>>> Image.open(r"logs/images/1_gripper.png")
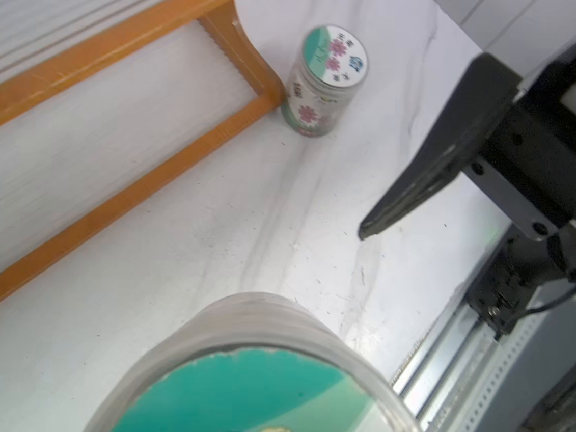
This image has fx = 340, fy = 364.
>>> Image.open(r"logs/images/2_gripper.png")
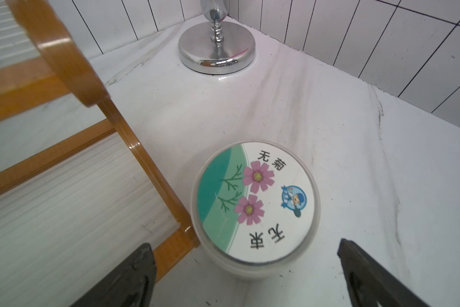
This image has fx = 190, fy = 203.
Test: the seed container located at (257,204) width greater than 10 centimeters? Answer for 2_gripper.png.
nope
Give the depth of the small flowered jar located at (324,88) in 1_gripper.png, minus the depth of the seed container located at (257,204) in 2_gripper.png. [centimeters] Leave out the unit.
25.4
